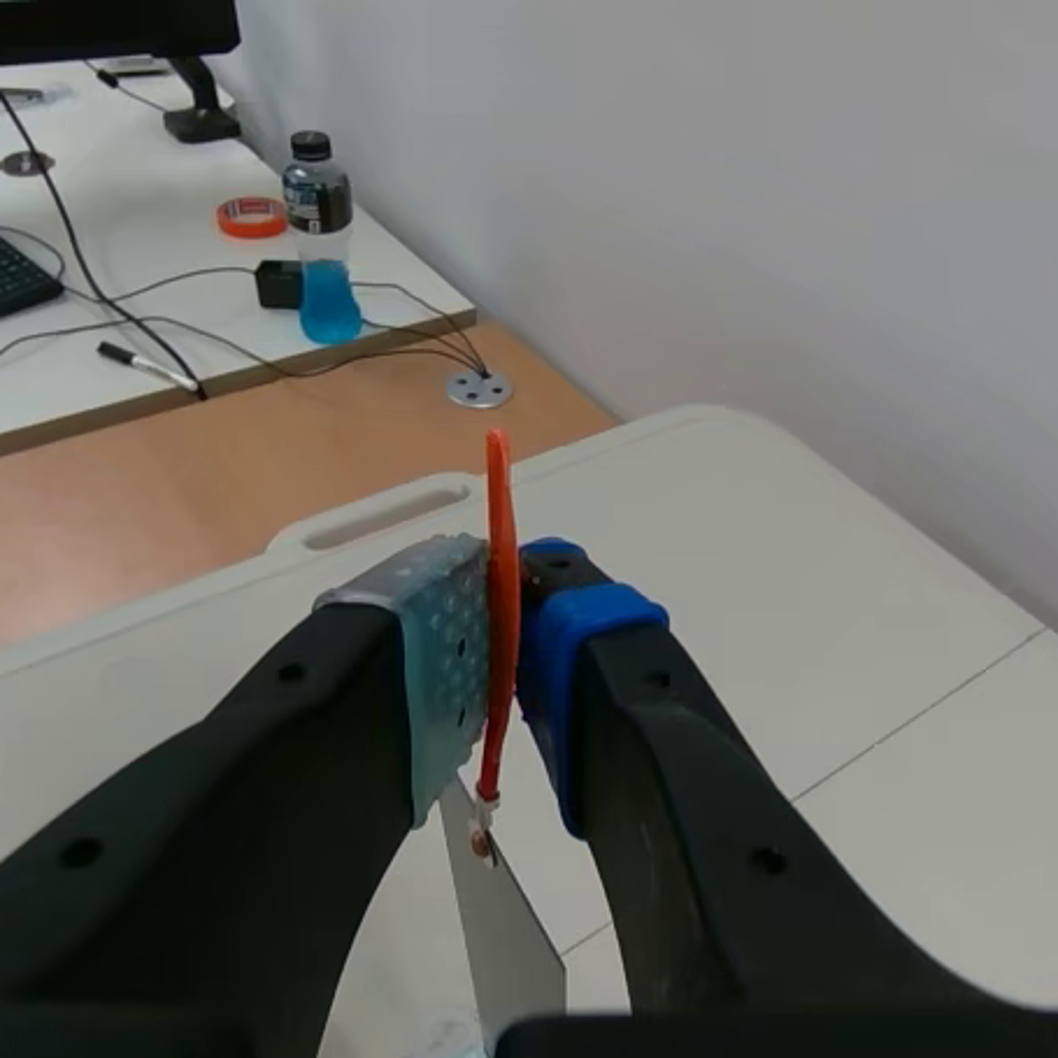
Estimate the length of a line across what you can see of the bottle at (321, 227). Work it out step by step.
Actual span ≈ 22.4 cm
Edges: (309, 130), (336, 342)
Apparent span = sqrt((336 - 309)^2 + (342 - 130)^2) = 214 px
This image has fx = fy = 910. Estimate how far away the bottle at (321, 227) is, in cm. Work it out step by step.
Depth = focal length * actual span / apparent span = 910 * 22.4 / 214 = 95.3 cm
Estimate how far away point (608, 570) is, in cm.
52.8
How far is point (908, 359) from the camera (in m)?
0.674
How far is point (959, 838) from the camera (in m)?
0.425
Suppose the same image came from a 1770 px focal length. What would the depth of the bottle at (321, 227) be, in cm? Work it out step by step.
Depth = focal length * actual span / apparent span = 1770 * 22.4 / 214 = 185.3 cm
